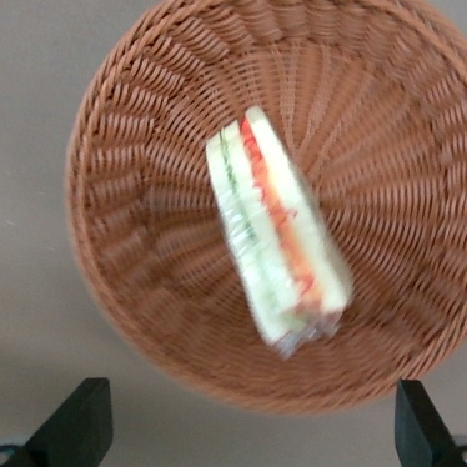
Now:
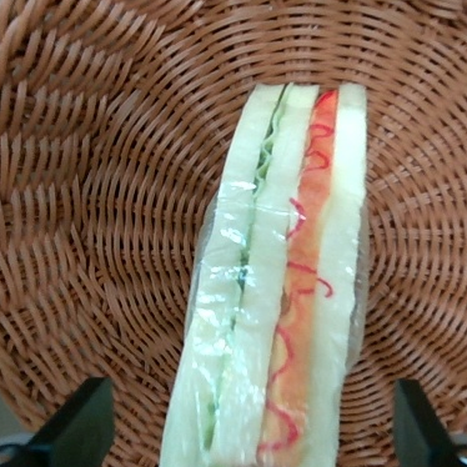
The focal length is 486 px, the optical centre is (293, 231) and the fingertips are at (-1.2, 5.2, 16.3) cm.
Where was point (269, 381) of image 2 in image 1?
[288, 268]
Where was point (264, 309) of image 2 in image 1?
[269, 241]
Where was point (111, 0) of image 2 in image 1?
[122, 119]
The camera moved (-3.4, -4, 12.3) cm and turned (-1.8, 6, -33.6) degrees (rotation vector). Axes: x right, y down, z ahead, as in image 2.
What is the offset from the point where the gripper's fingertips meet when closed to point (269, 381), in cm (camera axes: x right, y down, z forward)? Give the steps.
Same point in image 1: (288, 268)
Lens distortion: small
Without the rotation = (288, 268) rotated by (1.8, -6, 33.6) degrees = (224, 230)
Shift in y = 230 - 381 = -151 px
Pixels from centre = 230 - 231 = -1 px
Depth = (focal length × move down - pixels from centre × move ahead) / shift = (486 × (-4) - (-1) × 12.3) / (-151) = (-1944 - (-12.3)) / (-151) = -1931.7 / (-151) = 12.8 cm
Right of the camera = (x - centre x) × depth / focal length = (269 - 293) × 12.8 / 486 = -0.6 cm
Down from the camera = (y - centre y) × depth / focal length = (381 - 231) × 12.8 / 486 = 4.0 cm
From the fingertips = (right, down, depth) - fingertips = (-0.6, 4.0, 12.8) - (-1.2, 5.2, 16.3) = (0.6, -1.2, -3.5) cm
Between the fingers? no
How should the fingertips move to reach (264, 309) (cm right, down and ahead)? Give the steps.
Same point in image 1: (269, 241)
Lens distortion: small
Without the rotation = (269, 241) rotated by (1.8, -6, 33.6) degrees = (223, 197)
Shift in y = 197 - 309 = -112 px
Pixels from centre = 197 - 231 = -34 px
Depth = (focal length × move down - pixels from centre × move ahead) / shift = (486 × (-4) - (-34) × 12.3) / (-112) = (-1944 - (-418.2)) / (-112) = -1525.8 / (-112) = 13.6 cm
Right of the camera = (x - centre x) × depth / focal length = (264 - 293) × 13.6 / 486 = -0.8 cm
Down from the camera = (y - centre y) × depth / focal length = (309 - 231) × 13.6 / 486 = 2.2 cm
From the fingertips = (right, down, depth) - fingertips = (-0.8, 2.2, 13.6) - (-1.2, 5.2, 16.3) = (0.4, -3.0, -2.7) cm
Between the fingers? no
